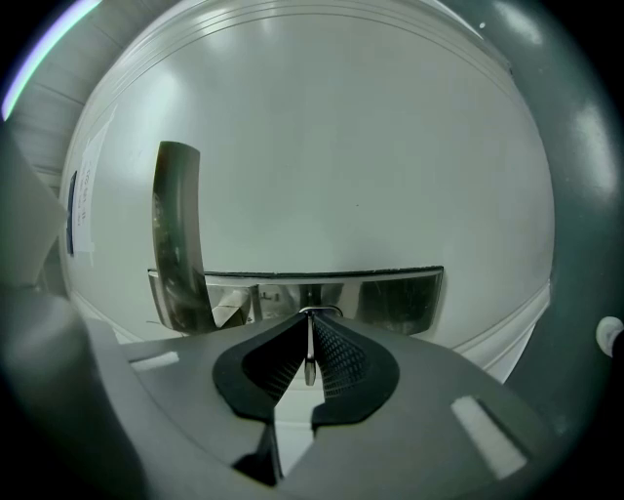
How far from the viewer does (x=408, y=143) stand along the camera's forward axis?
3.96 inches

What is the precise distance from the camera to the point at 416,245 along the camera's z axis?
11.3 centimetres

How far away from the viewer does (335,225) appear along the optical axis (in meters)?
0.107

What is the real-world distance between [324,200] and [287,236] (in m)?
0.038

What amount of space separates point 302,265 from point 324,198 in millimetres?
52

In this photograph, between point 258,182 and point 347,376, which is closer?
point 347,376

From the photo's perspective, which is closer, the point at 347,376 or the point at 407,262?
the point at 347,376

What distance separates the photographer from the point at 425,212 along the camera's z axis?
10.9 centimetres

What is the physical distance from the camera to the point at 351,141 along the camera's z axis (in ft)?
0.329

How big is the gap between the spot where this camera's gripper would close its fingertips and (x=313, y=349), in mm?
27

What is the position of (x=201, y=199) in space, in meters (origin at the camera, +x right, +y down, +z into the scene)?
(-0.092, -0.039, 0.103)

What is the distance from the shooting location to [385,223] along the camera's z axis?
10.9cm

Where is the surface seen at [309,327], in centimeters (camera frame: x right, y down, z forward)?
(-0.2, 6.0, 10.2)

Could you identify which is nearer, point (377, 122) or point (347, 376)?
point (347, 376)

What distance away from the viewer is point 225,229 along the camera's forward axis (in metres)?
0.106

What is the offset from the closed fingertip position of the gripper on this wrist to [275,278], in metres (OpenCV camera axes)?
(-0.022, -0.028, 0.006)

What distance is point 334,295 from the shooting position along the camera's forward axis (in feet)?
0.389

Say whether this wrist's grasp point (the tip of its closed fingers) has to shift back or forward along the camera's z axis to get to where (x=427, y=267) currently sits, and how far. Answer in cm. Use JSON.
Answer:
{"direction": "forward", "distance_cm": 2.0}

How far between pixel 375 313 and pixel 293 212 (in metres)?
0.110

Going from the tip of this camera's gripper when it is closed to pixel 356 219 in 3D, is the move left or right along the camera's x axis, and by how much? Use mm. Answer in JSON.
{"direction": "right", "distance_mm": 40}

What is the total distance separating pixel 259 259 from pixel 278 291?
0.109ft

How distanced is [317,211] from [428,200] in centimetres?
10.0

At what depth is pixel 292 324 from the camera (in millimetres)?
89

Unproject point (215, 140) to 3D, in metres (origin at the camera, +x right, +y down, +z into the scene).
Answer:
(-0.083, -0.092, 0.097)

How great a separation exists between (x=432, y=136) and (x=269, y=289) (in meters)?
0.209
